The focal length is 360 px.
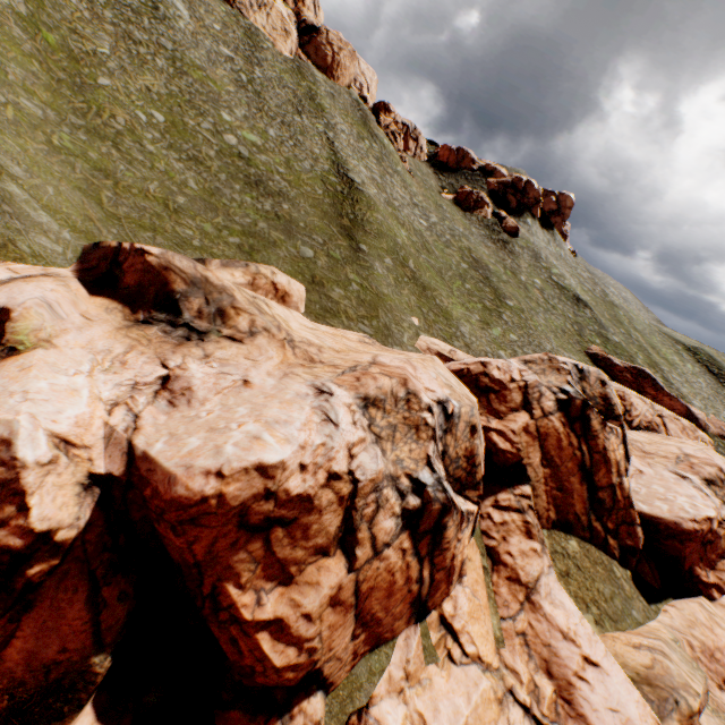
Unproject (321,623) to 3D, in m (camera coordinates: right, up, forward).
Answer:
(-1.22, -7.70, 10.70)

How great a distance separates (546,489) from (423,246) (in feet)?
94.3

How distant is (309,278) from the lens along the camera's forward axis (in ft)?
87.5

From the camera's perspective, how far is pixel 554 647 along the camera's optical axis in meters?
15.9

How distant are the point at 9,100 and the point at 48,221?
332 inches

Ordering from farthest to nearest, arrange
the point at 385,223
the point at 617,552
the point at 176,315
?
1. the point at 385,223
2. the point at 617,552
3. the point at 176,315

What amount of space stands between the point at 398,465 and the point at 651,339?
73134mm

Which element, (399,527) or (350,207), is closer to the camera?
(399,527)

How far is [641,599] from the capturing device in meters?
22.1

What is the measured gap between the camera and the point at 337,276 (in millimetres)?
28219

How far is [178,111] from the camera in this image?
29.2 m

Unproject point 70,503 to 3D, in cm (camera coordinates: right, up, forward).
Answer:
(-746, -361, 927)

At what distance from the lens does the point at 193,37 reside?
116 feet

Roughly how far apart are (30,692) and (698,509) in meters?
34.3

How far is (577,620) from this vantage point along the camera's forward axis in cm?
1738

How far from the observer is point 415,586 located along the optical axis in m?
13.7

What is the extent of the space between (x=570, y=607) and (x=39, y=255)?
29.1 m

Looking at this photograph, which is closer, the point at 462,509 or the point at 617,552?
the point at 462,509

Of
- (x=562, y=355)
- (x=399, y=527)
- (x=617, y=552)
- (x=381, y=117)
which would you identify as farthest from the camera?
(x=381, y=117)

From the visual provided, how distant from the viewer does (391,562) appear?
12.4 m

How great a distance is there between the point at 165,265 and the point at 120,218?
6937 millimetres

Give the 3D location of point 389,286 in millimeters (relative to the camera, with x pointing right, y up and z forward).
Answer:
(2324, 6674, 31641)

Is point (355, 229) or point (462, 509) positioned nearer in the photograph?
point (462, 509)
